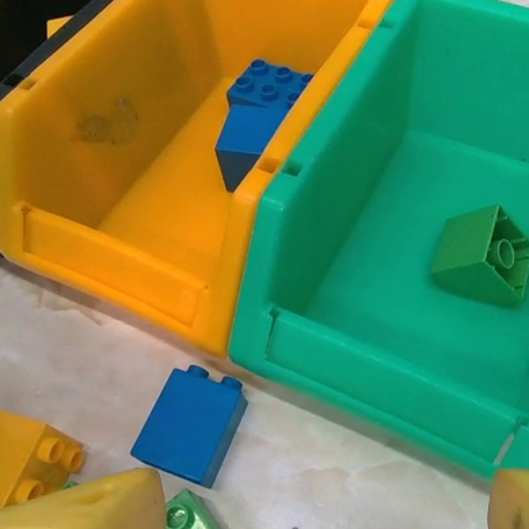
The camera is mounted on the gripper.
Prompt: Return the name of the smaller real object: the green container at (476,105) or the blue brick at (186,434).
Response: blue brick

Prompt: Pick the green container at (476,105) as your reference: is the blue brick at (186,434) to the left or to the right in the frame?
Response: left

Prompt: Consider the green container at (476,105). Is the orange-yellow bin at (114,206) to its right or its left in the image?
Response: left

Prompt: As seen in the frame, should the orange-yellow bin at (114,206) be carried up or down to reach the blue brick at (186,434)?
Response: down

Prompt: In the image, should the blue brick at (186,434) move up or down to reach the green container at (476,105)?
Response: up

